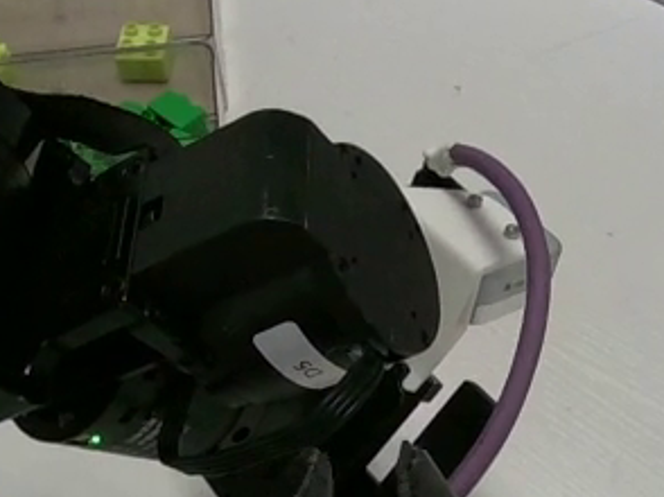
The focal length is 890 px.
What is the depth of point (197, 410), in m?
0.257
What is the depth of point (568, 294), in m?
0.512
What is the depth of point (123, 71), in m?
0.590
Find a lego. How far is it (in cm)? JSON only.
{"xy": [141, 66], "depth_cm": 58.8}
